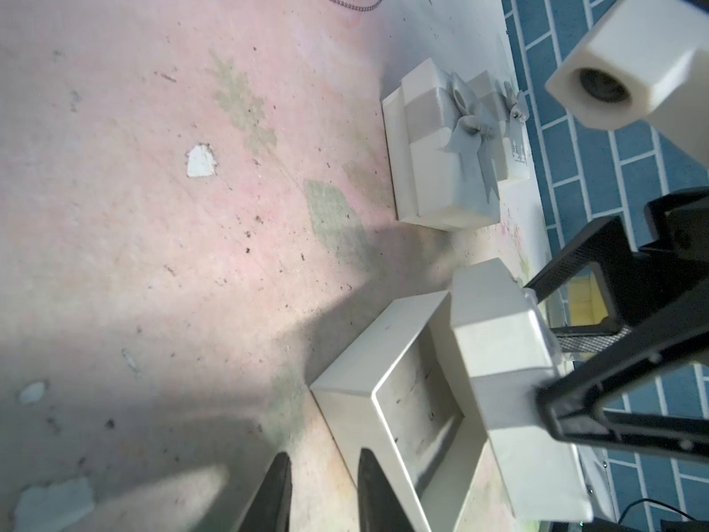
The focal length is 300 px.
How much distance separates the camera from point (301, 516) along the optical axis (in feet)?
0.318

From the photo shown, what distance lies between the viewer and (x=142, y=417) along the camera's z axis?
6.9 centimetres

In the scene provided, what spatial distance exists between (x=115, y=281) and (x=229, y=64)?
0.083m

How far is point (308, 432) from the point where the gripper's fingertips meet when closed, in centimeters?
1.5

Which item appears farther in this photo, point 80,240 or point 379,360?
point 379,360

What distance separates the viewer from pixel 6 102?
6.2 centimetres

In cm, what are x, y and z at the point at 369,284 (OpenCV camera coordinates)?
(0.6, 0.9, 14.7)

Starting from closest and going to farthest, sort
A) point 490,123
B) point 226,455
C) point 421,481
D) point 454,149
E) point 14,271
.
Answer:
1. point 14,271
2. point 226,455
3. point 421,481
4. point 454,149
5. point 490,123

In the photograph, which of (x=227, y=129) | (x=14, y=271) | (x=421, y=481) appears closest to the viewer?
(x=14, y=271)

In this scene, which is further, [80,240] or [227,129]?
[227,129]

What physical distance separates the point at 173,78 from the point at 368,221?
0.096m

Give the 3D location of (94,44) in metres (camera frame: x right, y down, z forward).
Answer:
(-0.070, -0.056, 0.077)

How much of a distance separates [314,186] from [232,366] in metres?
0.077

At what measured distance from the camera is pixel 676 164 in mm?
462

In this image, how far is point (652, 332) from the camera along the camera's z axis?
3.44 inches

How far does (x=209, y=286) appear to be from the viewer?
0.288 feet

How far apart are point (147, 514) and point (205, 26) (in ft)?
0.461

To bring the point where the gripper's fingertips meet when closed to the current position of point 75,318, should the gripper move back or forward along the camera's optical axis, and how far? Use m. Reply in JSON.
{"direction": "back", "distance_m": 0.028}

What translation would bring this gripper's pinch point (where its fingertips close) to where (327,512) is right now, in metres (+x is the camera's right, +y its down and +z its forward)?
(0.000, 0.029, 0.014)

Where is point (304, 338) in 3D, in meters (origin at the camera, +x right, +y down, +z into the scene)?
(-0.020, 0.026, 0.111)

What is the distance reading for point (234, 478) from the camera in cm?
8.2

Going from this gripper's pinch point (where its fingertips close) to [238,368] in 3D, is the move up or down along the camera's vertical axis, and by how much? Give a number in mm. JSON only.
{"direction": "up", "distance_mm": 26}

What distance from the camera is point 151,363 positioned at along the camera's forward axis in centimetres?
7.2

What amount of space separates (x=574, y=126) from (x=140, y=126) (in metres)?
0.616

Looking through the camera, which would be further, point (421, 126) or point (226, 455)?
point (421, 126)

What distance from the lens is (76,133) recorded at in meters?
0.070

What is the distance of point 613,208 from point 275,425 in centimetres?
60.0
